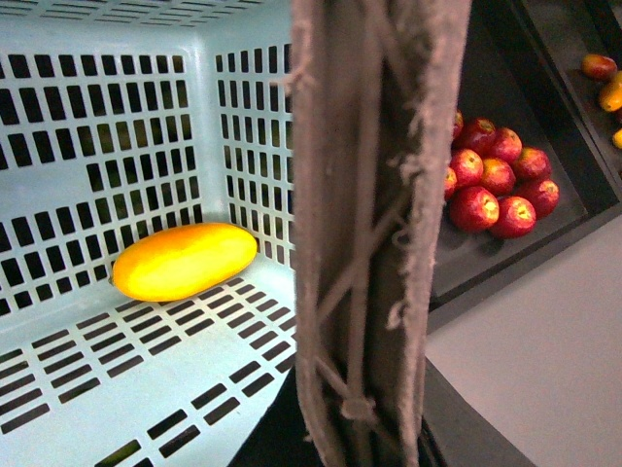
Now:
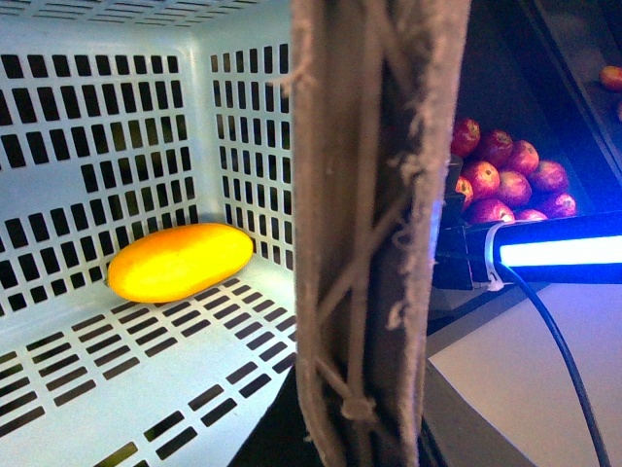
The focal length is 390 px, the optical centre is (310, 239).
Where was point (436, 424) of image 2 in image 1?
on the gripper
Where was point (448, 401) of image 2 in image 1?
on the gripper
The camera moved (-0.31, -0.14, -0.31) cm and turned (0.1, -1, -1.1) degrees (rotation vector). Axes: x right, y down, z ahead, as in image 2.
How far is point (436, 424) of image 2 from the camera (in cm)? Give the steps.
Match in image 1: it moves with the camera, so can't triangulate
Depth by eye ≈ 6.1 cm
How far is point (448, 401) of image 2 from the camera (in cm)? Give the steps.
Match in image 1: it moves with the camera, so can't triangulate
Depth by eye ≈ 6.6 cm
